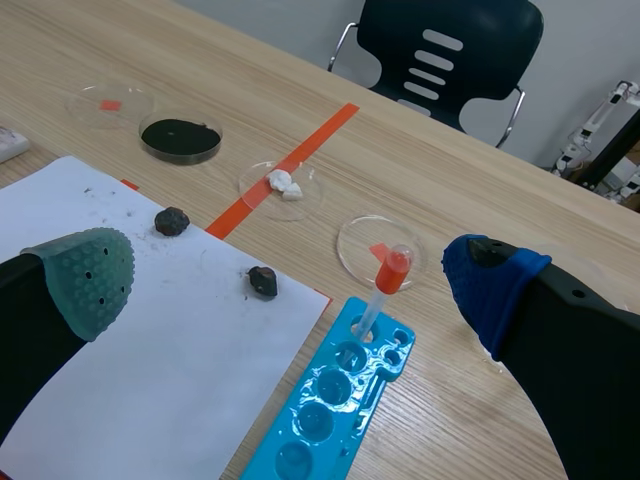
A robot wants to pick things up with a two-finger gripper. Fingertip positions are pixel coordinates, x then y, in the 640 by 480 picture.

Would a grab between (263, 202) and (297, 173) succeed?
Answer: Yes

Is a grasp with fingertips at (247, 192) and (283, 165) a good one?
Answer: No

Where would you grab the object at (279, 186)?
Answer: [[270, 197], [296, 180]]

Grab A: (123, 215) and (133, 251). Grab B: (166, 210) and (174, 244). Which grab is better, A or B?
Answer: B

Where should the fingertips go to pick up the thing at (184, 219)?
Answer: [[140, 216], [200, 236]]

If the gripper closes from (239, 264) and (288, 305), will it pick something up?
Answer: Yes

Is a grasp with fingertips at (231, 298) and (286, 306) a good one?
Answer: No

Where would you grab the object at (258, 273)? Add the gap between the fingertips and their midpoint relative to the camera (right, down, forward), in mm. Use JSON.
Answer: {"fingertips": [[235, 282], [288, 290]], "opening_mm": 45, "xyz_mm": [-55, 41, 332]}

